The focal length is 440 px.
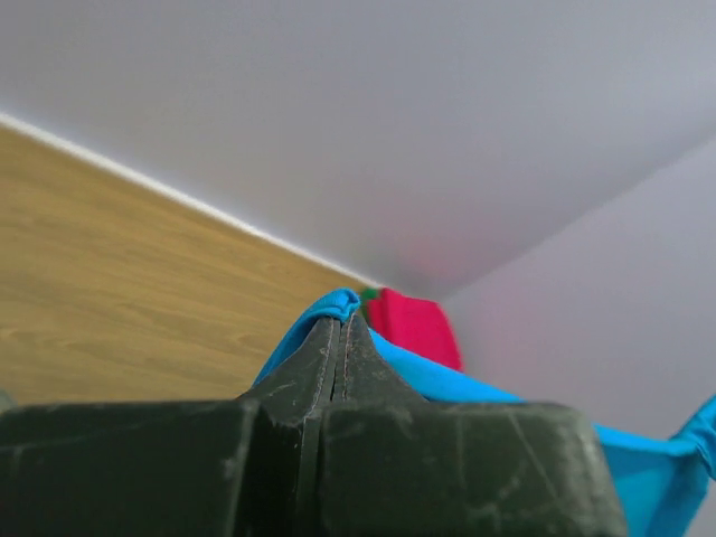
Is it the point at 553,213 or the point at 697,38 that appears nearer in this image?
the point at 697,38

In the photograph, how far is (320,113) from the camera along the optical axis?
0.682 m

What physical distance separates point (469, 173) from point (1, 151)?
0.730 m

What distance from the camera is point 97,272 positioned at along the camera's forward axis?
599 millimetres

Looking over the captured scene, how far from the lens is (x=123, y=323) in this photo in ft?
1.933

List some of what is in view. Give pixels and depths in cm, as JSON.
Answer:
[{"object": "wooden table", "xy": [124, 281], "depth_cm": 62.0}]

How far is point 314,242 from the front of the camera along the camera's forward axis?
93.4 centimetres

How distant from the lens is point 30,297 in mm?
527

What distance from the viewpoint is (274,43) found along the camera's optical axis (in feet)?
1.921

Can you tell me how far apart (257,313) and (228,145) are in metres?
0.284

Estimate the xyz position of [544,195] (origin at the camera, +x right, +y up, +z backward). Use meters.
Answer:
(0.371, 0.161, -0.882)

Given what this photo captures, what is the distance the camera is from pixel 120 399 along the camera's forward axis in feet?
1.770

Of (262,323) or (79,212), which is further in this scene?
(262,323)

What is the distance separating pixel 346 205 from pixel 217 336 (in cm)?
34.9

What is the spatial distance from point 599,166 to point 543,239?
0.223 m

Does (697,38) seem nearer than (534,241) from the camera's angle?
Yes

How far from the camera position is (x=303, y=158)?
75.1cm

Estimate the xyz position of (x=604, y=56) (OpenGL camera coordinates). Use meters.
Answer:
(0.362, 0.325, -0.644)
